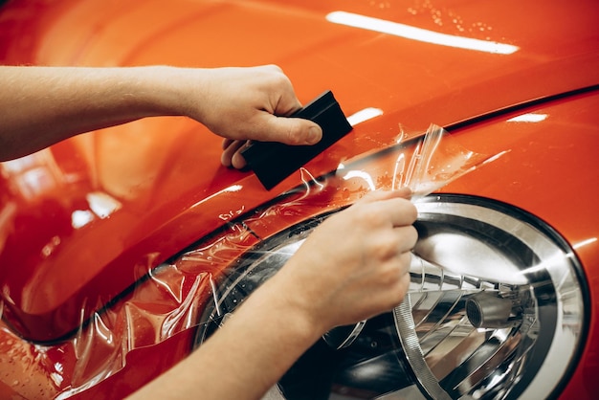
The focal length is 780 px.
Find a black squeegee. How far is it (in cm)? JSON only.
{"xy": [298, 156], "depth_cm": 69.6}
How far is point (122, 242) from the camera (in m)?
0.68
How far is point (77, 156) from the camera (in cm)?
75.4
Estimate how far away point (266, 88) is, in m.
0.70
